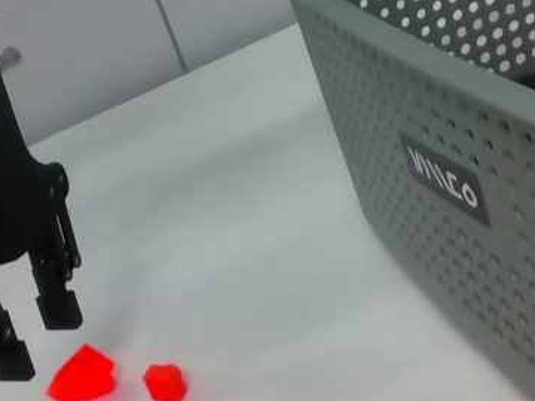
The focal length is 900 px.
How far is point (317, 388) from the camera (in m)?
0.401
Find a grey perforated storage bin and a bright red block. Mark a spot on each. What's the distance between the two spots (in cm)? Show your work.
Grey perforated storage bin: at (522, 202), depth: about 27.6 cm
Bright red block: at (165, 383), depth: about 41.9 cm
Offset across the image: about 14.5 cm
Depth offset = 41.9 - 27.6 = 14.3 cm
Distance = sqrt(offset across the image^2 + depth offset^2) = sqrt(14.5^2 + 14.3^2) = 20.4 cm
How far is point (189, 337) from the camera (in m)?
0.462
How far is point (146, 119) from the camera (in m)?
0.712
